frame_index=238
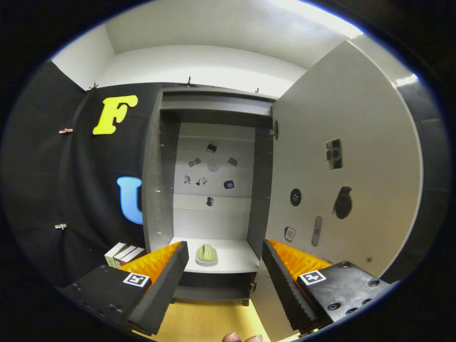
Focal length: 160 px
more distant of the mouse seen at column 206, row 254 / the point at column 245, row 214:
The point at column 245, row 214
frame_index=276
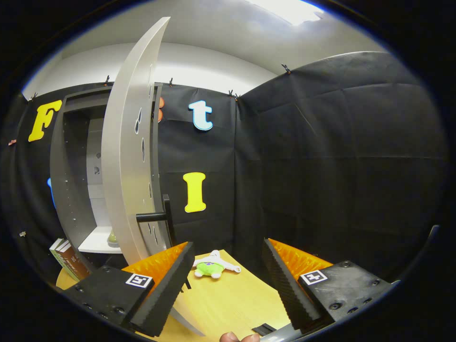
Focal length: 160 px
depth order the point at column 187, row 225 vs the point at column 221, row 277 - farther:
The point at column 187, row 225
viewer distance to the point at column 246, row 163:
43 inches
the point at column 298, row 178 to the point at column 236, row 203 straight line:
21 inches
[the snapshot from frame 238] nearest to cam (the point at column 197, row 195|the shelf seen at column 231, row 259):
The shelf seen at column 231, row 259
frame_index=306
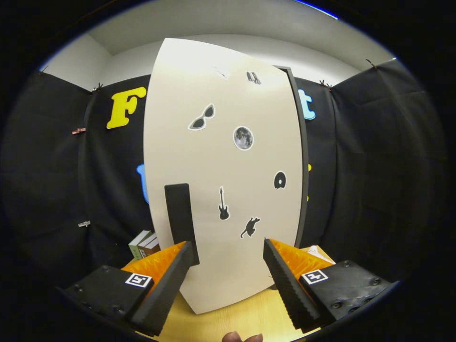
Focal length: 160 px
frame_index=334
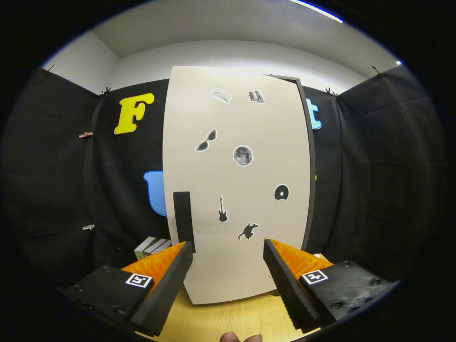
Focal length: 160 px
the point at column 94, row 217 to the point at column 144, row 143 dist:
26 inches
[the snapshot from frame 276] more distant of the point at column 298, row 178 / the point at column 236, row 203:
The point at column 236, row 203
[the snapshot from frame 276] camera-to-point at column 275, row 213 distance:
36 inches
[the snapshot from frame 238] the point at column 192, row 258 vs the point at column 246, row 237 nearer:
The point at column 192, row 258
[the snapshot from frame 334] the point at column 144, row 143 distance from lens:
32 inches
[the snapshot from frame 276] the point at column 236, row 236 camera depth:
45 inches
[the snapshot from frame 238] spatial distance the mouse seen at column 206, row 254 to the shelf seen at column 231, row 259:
4 inches
